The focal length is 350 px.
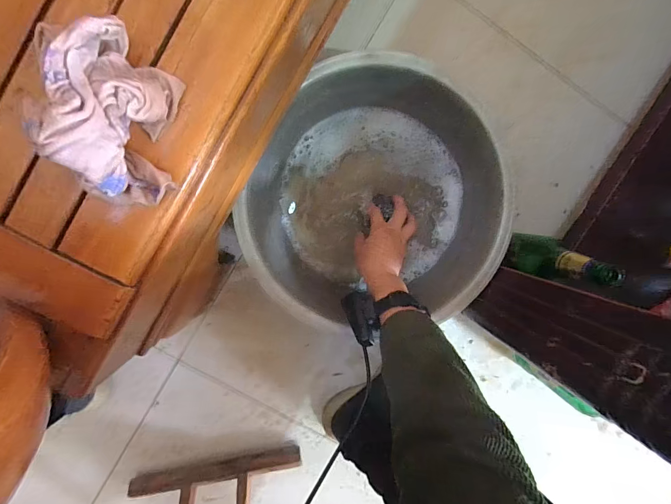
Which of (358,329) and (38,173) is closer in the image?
(38,173)

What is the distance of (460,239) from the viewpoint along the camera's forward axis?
1.904ft

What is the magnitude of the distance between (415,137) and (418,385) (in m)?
0.406

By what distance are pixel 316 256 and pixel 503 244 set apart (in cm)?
30.6

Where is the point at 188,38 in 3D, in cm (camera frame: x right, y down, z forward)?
(-10.9, -15.8, 25.6)

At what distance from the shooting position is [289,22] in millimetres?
272

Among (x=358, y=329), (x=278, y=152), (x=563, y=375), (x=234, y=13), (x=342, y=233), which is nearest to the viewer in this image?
(x=234, y=13)

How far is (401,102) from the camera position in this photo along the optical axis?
555 millimetres

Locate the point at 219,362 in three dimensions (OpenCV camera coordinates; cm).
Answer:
(-22.0, 21.0, 66.1)

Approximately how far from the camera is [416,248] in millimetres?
617

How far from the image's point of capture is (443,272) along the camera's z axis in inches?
23.24

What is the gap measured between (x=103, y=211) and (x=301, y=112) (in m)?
0.348

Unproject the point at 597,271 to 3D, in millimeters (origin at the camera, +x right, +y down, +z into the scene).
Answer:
(312, 23, 407)

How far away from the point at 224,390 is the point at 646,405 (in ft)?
2.046

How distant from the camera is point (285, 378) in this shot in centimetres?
66.7

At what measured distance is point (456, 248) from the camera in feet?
1.919

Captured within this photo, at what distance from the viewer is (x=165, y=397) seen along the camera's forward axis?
0.665 meters

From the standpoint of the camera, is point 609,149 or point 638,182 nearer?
point 638,182

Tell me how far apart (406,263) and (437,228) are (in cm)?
8.3

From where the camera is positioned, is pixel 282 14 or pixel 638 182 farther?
pixel 638 182

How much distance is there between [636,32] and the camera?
63.0 centimetres

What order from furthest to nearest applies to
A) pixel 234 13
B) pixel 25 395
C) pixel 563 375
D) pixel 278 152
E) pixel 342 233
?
1. pixel 342 233
2. pixel 278 152
3. pixel 563 375
4. pixel 234 13
5. pixel 25 395

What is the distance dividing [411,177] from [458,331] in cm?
32.2
